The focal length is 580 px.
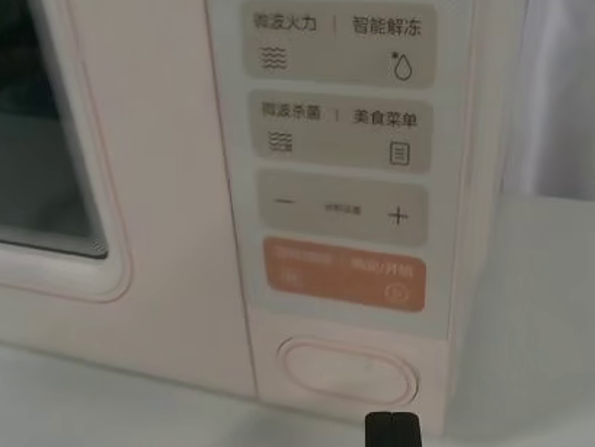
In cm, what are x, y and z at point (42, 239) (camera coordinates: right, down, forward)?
(-11.0, 0.7, 26.4)

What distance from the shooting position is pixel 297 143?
18.4 centimetres

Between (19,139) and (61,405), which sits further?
(61,405)

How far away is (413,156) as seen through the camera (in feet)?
0.561

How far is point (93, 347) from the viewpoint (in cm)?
27.9

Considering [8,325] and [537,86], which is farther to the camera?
[537,86]

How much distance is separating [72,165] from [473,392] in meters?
0.202

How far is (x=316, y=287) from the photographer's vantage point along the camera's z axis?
8.23 inches

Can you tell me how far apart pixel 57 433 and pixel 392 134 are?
0.203m

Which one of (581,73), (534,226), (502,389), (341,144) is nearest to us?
(341,144)

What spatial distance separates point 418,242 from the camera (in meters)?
0.185

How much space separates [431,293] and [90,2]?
14.5 cm

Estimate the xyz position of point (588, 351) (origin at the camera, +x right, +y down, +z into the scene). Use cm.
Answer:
(15.2, 6.7, 28.3)

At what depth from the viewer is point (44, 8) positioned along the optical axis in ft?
0.654

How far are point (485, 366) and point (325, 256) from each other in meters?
0.131

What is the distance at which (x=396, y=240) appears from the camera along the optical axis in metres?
0.187

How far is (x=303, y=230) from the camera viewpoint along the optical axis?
19.9 cm
